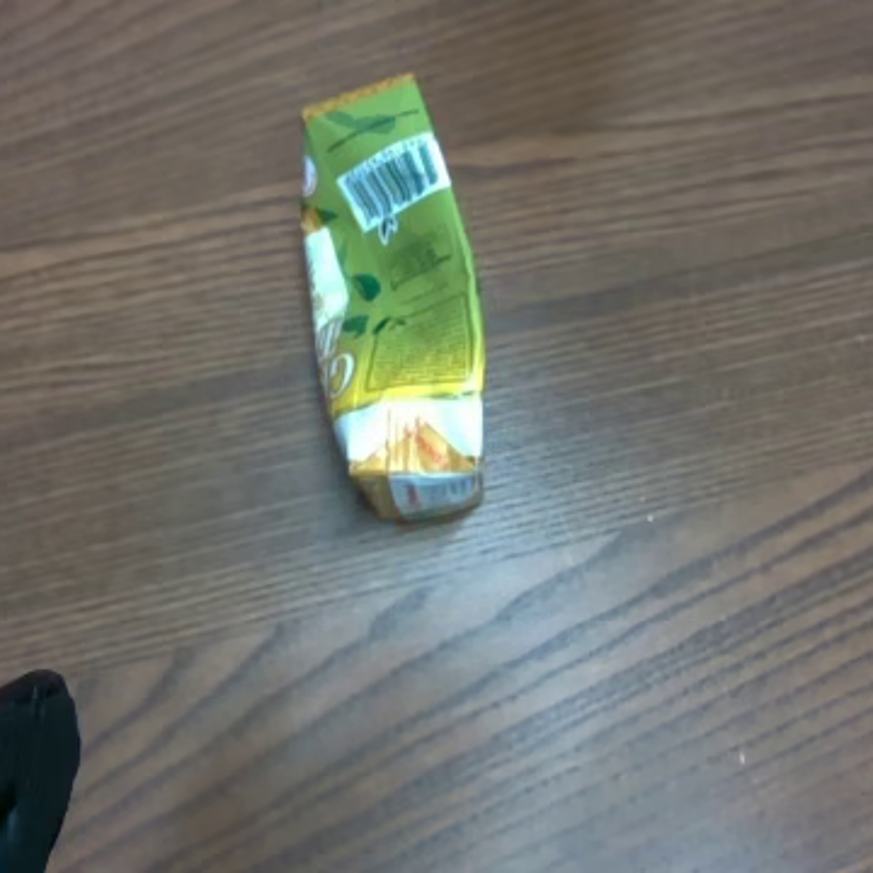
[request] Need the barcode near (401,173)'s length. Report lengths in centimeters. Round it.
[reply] 3cm.
